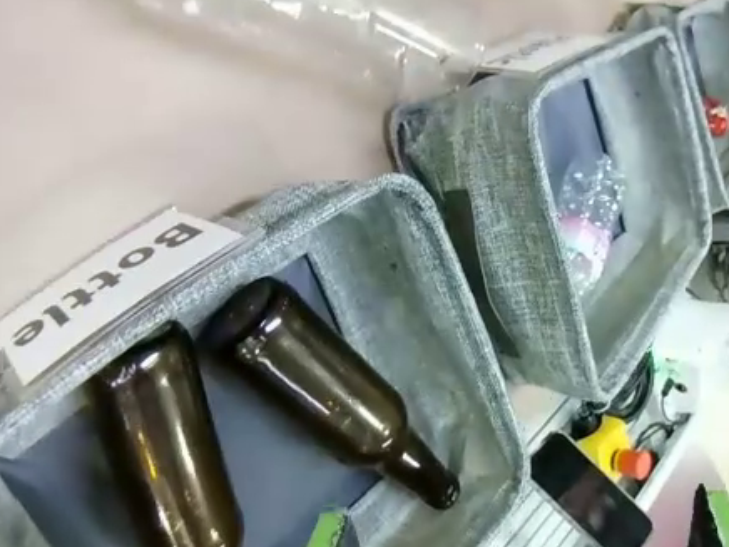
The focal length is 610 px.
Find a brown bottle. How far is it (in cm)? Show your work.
Position in the image: (308, 370)
Edges: (312, 432), (371, 368)
Span in pixels = sqrt((371 - 312)^2 + (432 - 368)^2) = 87 px
Real span ≈ 4.7 cm
Depth = focal length * real span / span in pixels = 610 * 4.7 / 87 = 33.0 cm
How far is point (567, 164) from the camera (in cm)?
50.9
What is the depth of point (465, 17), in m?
0.426
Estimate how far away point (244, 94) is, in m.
0.314
